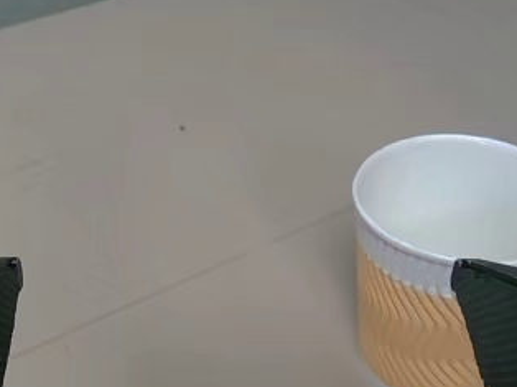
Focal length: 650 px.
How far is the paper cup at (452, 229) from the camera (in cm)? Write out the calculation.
Real size ≈ 10.2 cm
Edges: (367, 363), (508, 144)
Size in the image = √((508 - 367)² + (363 - 144)²) = 260 px
Distance from the camera = focal length × real size / size in the image = 650 × 10.2 / 260 = 25.5 cm
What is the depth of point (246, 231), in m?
0.357
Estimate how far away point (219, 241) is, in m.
0.353
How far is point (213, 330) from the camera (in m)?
0.303
